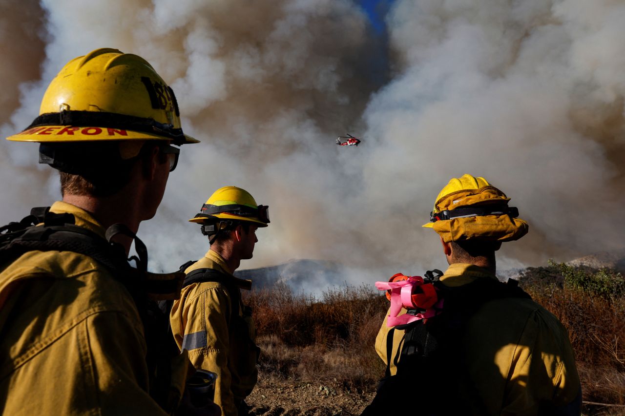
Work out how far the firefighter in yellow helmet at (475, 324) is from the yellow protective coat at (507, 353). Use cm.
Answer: Approx. 10.5 cm
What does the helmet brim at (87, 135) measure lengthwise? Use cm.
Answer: Approx. 37.9 cm
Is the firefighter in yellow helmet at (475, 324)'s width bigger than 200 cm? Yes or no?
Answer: No
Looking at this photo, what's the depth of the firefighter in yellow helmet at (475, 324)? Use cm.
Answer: Approx. 129.0 cm
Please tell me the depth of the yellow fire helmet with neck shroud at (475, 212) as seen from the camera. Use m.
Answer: Approx. 1.443 m
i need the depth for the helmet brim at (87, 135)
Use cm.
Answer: Approx. 97.5 cm
